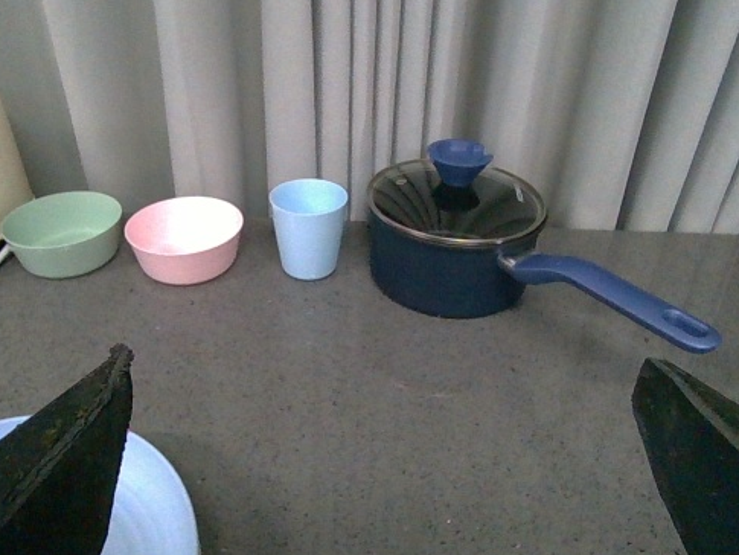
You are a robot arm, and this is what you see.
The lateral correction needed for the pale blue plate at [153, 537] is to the left.
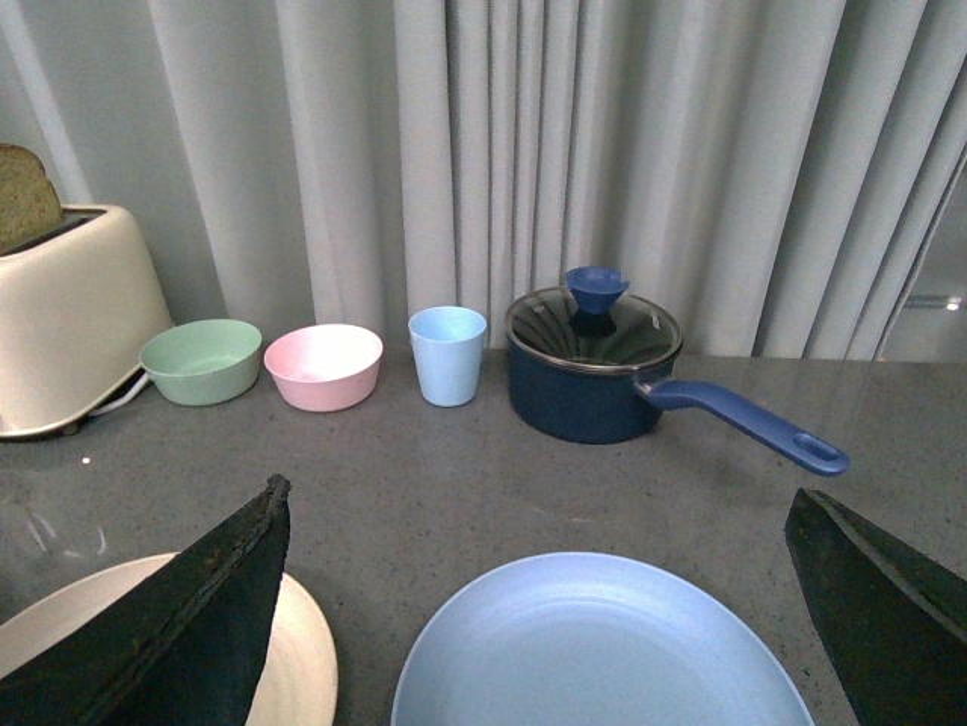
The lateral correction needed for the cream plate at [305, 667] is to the left.
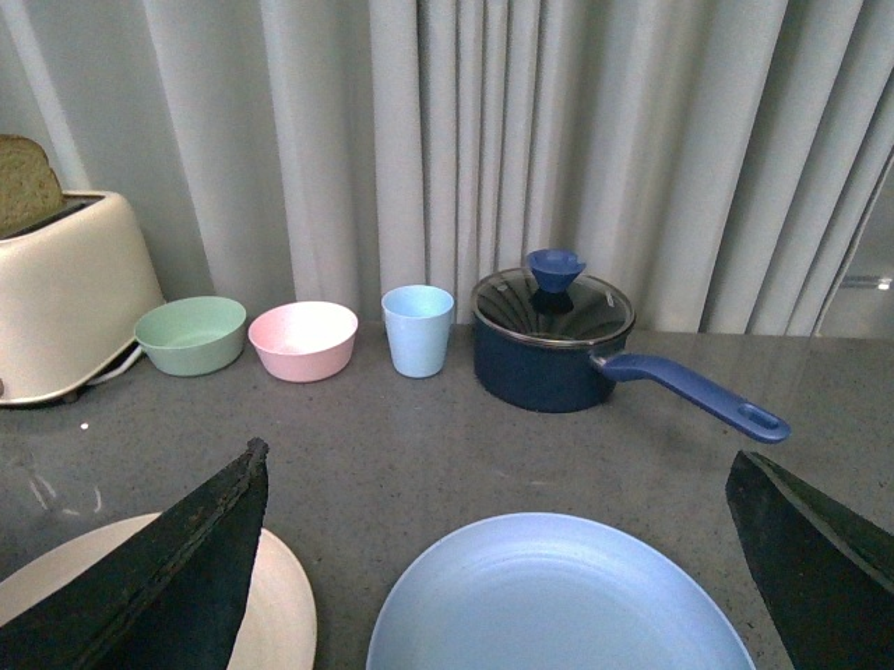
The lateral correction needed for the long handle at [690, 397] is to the right.
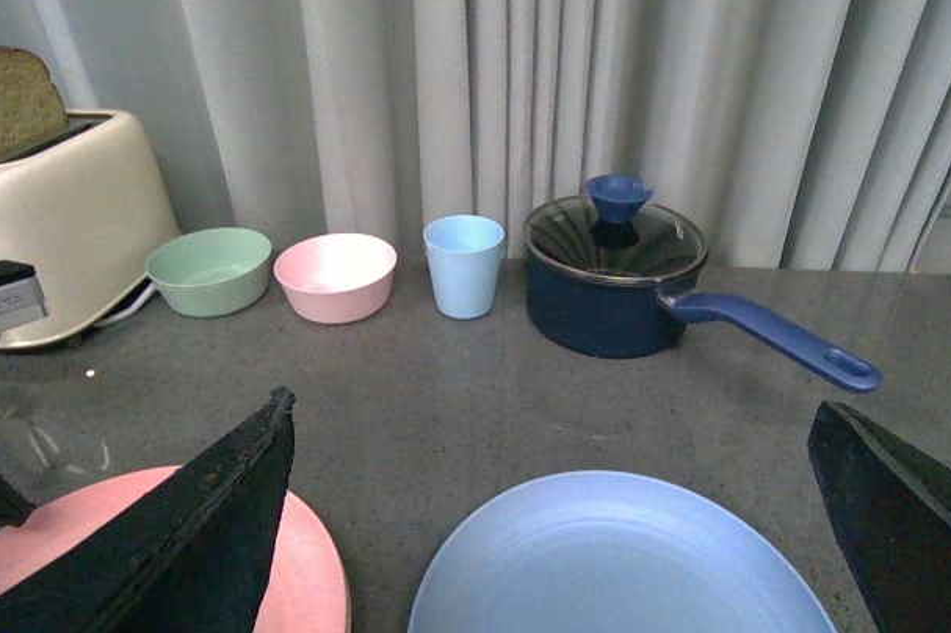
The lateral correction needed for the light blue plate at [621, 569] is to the right.
